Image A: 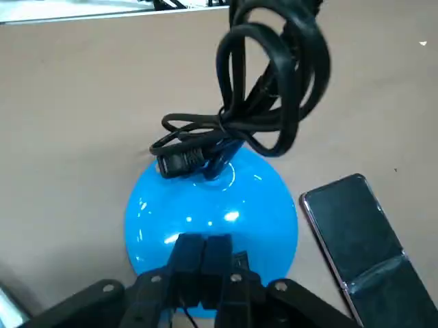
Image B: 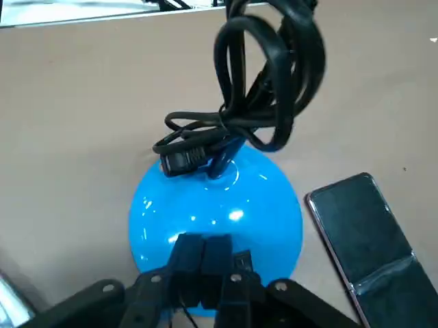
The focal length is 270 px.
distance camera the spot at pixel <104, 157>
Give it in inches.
8.5 in
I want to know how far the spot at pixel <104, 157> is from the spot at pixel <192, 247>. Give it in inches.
5.3 in
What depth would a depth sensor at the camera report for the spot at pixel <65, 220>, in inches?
7.6 in
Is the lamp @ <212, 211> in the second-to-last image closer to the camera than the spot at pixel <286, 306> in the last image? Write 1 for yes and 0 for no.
0
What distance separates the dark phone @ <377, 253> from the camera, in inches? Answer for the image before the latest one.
9.1 in
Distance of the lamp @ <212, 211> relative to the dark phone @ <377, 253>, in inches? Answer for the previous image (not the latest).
6.0 in
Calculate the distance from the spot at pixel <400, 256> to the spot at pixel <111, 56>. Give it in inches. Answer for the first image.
12.7 in
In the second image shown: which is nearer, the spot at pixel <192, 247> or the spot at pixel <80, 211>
The spot at pixel <192, 247>
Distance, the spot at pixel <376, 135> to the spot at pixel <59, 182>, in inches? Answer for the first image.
12.1 in
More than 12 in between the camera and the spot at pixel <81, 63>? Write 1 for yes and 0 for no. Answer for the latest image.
0
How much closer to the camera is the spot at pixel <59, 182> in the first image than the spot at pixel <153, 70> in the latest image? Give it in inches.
2.1 in
